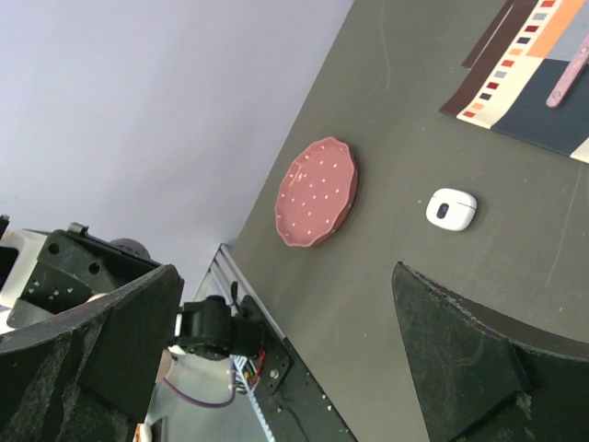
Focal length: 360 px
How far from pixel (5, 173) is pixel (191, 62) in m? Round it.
0.39 m
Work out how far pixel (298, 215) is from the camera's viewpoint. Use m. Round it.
0.64 m
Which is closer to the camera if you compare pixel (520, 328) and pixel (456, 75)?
Pixel (520, 328)
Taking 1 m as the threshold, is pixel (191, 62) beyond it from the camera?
No
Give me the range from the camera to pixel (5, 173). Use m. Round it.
0.63 m
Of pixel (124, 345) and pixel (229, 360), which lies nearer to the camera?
Pixel (124, 345)
